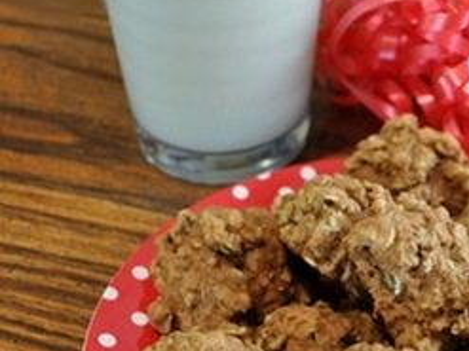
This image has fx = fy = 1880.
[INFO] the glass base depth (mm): 644
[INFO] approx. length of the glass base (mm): 54
